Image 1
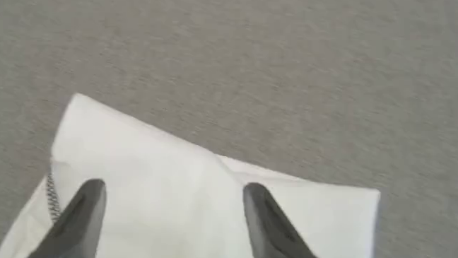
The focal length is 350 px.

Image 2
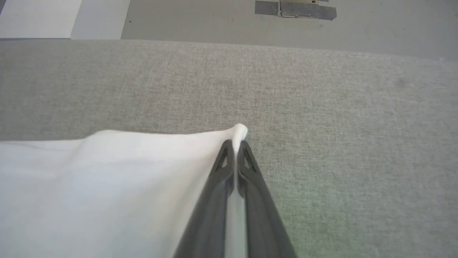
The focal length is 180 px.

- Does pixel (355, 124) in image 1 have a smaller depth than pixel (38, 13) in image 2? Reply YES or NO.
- YES.
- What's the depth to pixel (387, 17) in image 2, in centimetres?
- Around 53.8cm.
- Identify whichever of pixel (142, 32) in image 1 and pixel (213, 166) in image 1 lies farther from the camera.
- Pixel (142, 32) in image 1.
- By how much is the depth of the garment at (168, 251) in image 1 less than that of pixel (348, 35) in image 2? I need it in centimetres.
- 37.4cm.
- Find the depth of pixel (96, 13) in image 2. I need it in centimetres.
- Around 43.6cm.
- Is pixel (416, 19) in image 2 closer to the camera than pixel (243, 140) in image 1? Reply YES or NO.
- NO.
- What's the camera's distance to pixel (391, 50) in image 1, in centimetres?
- Around 25.4cm.
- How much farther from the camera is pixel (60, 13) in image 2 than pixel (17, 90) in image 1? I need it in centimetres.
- 13.8cm.
